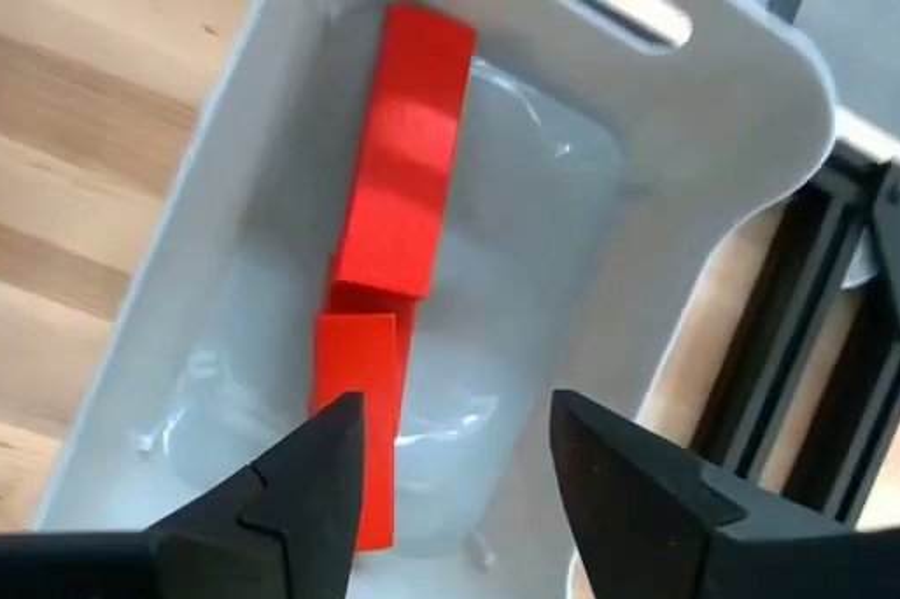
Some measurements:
<question>How much approach distance remains between the fingertips and the bin at [717, 105]?</question>
<answer>82 millimeters.</answer>
<question>The bin at [717, 105] — left of the gripper or not? Return a boolean.</question>
<answer>False</answer>
<question>In its own camera frame, must the tool tip rise or drop to point straight at the bin at [717, 105]?</question>
<answer>Up.</answer>
